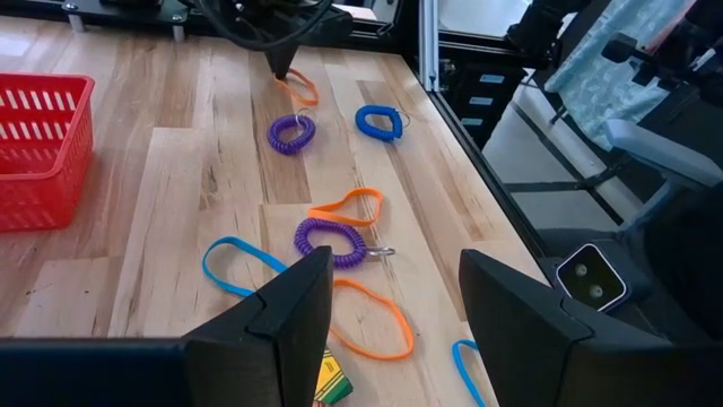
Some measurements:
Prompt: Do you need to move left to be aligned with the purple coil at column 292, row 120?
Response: yes

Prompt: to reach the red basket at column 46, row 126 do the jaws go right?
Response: no

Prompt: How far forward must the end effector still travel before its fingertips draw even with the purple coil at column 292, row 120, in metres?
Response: The approach depth from the fingertips to the purple coil at column 292, row 120 is about 0.285m.

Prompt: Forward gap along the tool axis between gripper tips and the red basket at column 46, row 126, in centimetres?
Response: To be level with the red basket at column 46, row 126, the gripper must still advance 18.8cm.

